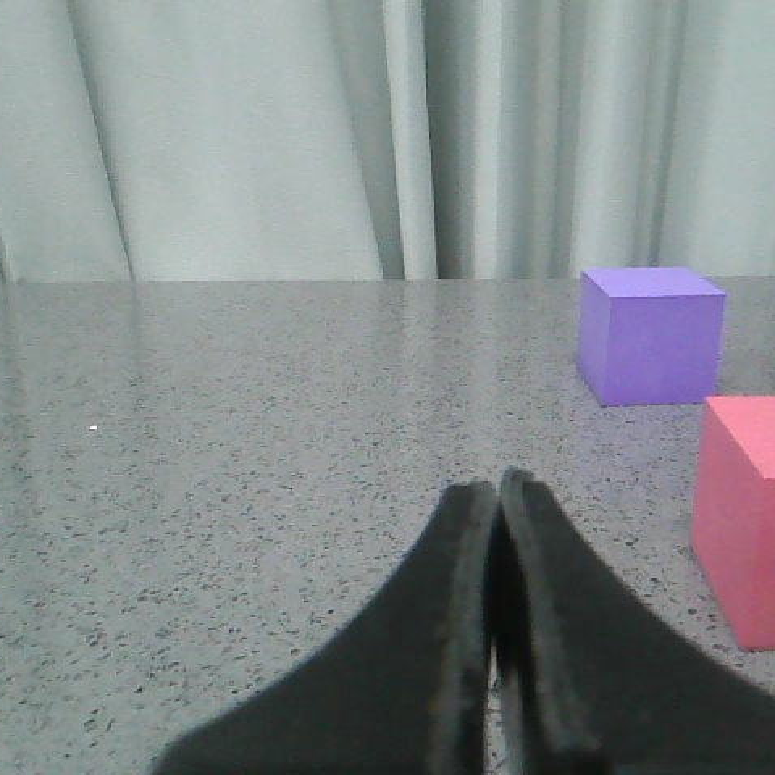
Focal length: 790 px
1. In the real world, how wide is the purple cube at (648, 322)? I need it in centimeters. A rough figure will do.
My estimate is 8cm.
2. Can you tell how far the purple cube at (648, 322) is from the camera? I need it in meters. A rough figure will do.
Close to 0.40m.
